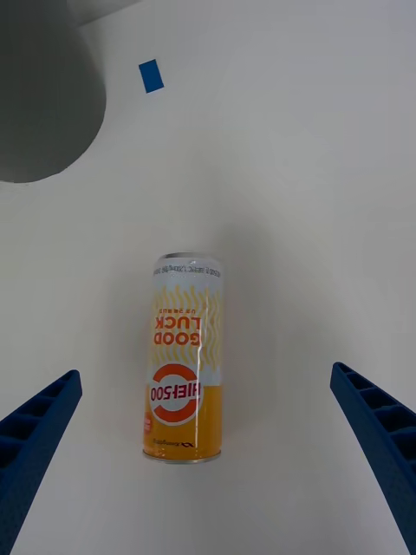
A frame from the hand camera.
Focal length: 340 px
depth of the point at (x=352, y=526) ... 225 millimeters
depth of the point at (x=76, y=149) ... 322 millimeters
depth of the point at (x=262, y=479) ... 240 millimeters
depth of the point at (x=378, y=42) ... 311 millimeters
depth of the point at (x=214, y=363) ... 226 millimeters
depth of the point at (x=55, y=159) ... 314 millimeters
